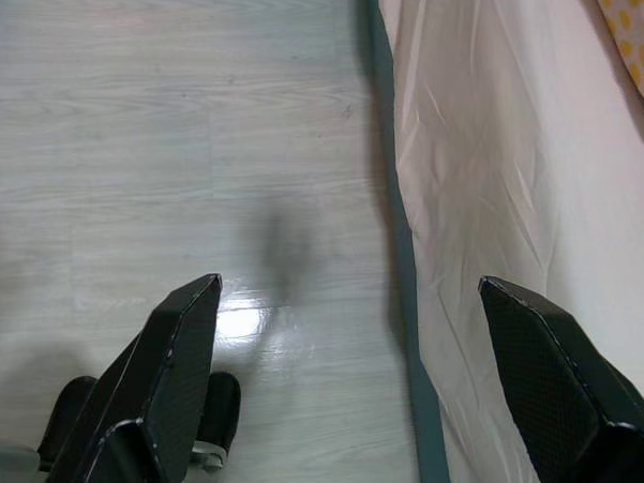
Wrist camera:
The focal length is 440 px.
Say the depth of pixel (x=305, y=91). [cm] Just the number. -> 76.4
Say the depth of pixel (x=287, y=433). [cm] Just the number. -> 70.3
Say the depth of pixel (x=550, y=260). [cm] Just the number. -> 33.9
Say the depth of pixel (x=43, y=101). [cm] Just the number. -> 70.5
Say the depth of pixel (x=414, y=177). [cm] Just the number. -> 49.7
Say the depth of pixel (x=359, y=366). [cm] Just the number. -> 72.8
